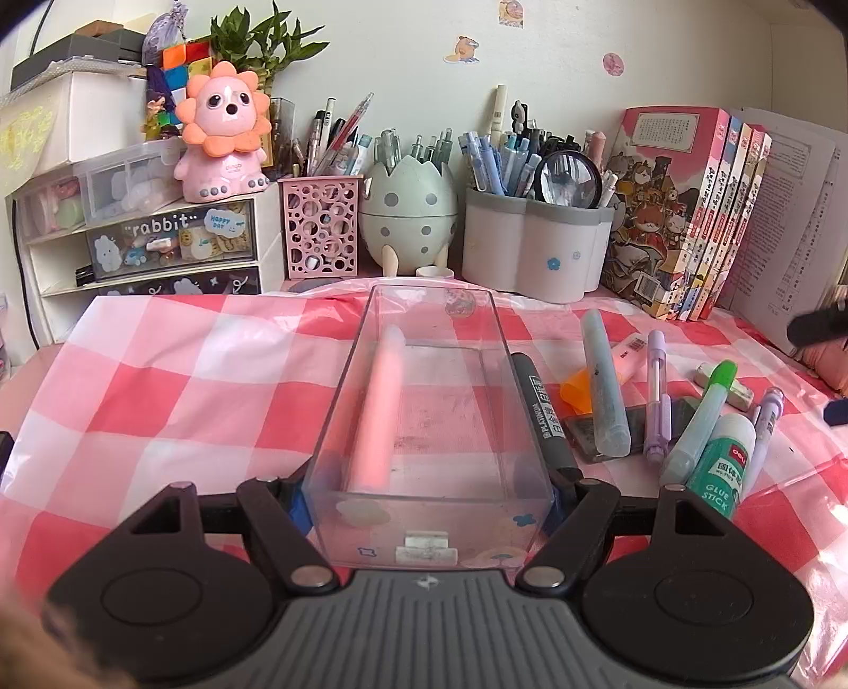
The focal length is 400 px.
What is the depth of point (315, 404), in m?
0.200
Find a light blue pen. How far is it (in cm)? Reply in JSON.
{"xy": [604, 386], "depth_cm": 18.6}
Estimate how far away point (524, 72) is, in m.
0.331
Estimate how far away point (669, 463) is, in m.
0.151
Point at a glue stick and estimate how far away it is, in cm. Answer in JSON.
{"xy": [723, 467], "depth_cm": 13.3}
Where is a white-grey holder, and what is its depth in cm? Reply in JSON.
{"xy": [536, 254], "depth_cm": 31.1}
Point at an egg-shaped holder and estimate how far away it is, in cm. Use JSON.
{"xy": [408, 211], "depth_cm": 31.4}
